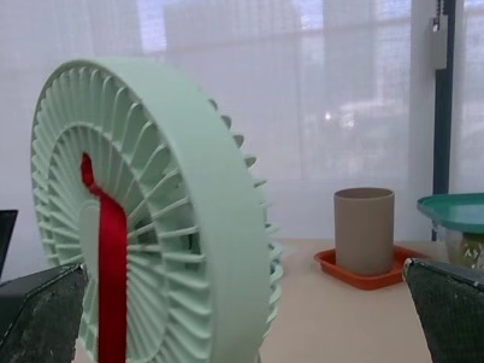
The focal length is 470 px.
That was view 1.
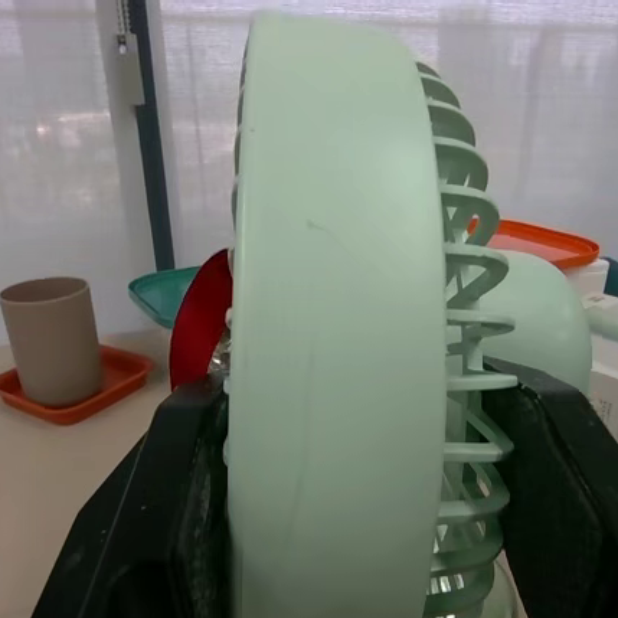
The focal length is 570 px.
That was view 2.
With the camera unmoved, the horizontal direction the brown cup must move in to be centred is right.
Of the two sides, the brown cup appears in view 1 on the right.
